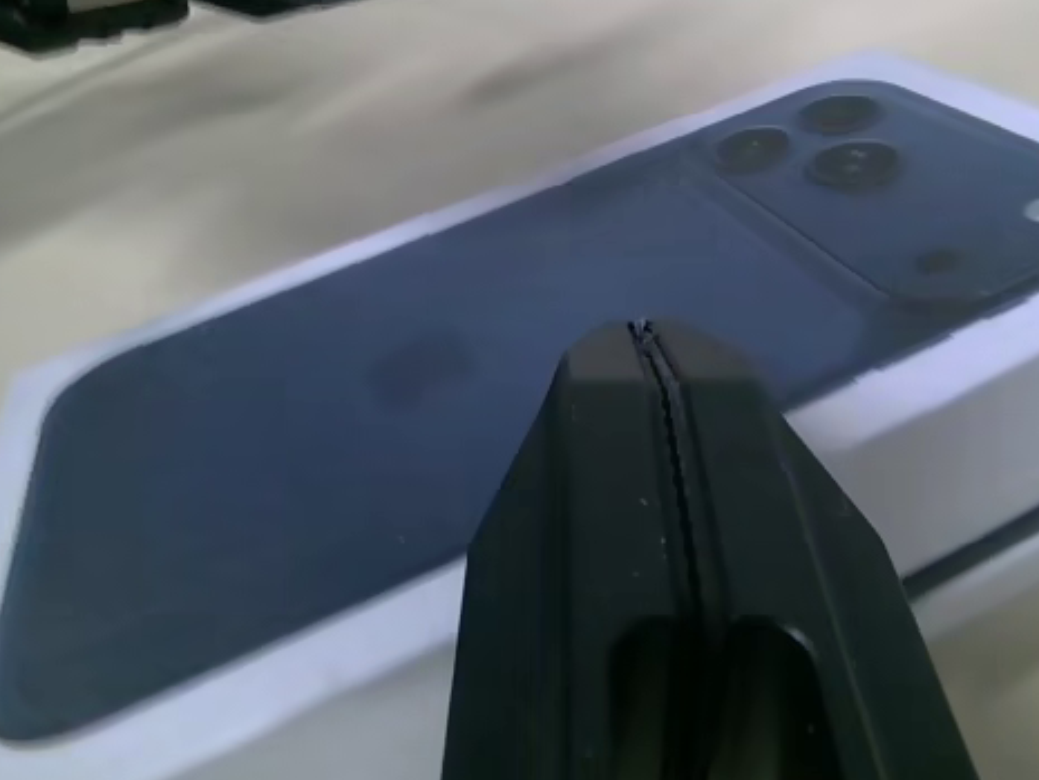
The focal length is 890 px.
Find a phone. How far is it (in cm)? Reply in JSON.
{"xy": [153, 559], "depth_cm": 9.8}
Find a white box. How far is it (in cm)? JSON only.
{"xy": [1035, 436], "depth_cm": 10.0}
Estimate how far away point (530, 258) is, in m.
0.135
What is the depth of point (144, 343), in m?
0.137
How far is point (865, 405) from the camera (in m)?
0.094
